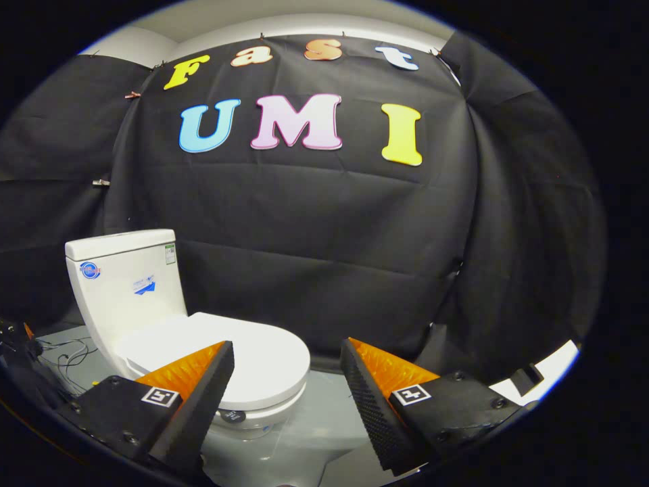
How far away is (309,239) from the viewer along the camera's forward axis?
2.768 feet

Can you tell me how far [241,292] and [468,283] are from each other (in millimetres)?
955

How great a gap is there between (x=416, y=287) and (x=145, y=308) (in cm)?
94.8

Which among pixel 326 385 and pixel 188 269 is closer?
pixel 326 385

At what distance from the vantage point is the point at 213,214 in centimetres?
87.9

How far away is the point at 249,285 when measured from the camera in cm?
89.3

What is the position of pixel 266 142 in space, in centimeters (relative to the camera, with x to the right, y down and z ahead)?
(-22.6, -49.3, 82.2)

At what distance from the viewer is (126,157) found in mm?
903

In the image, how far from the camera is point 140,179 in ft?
3.028

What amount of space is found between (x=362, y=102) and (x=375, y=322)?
41.85 inches

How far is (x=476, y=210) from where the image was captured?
72.7 centimetres

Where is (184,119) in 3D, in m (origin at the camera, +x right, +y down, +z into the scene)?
(-0.732, -0.819, 0.864)

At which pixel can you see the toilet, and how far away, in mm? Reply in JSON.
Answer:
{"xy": [136, 297], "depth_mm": 429}

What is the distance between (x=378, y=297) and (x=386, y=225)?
319mm

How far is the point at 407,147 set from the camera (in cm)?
74.8

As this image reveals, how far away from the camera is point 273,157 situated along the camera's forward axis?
0.823 metres

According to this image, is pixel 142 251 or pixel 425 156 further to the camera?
pixel 425 156

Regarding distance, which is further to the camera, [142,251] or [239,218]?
[239,218]
